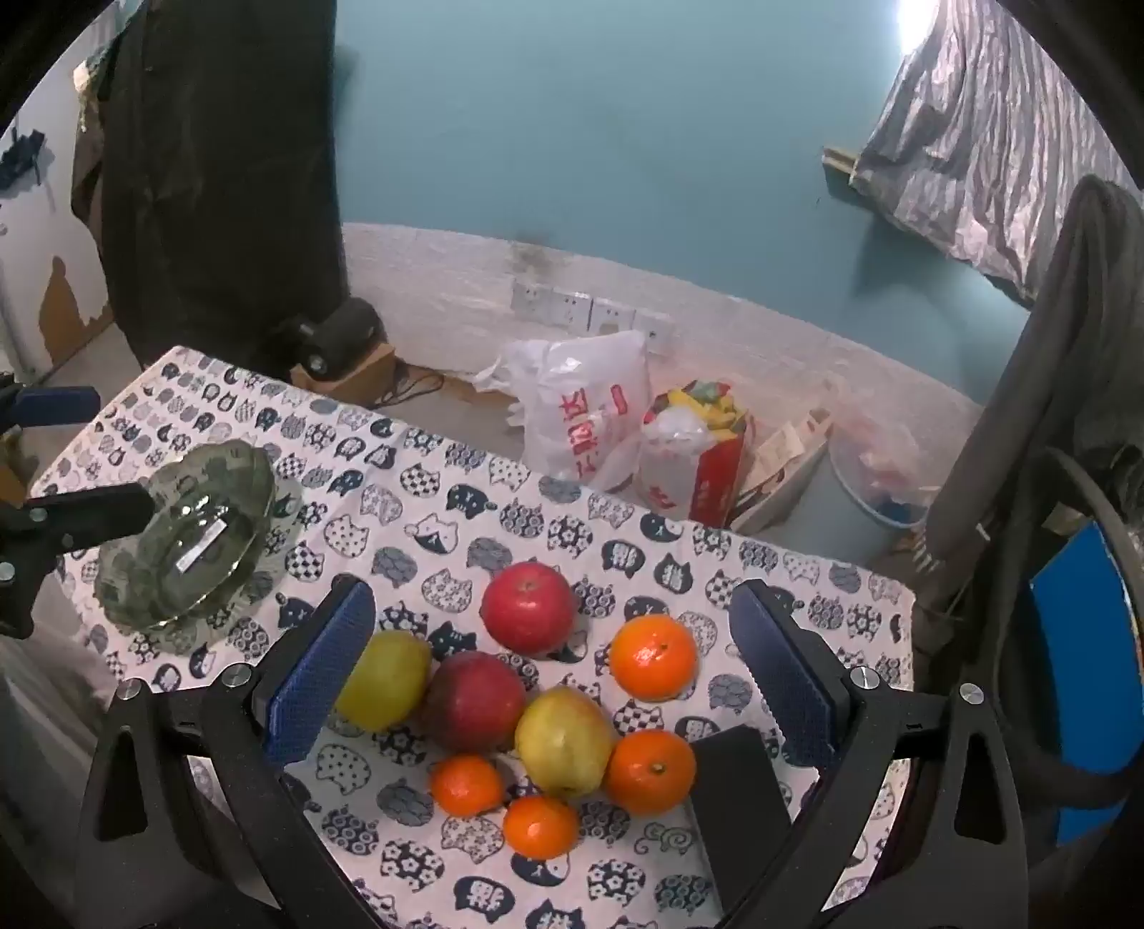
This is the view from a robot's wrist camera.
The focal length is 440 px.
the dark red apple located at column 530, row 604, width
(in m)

0.068

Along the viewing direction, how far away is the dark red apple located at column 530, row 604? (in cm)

29.5

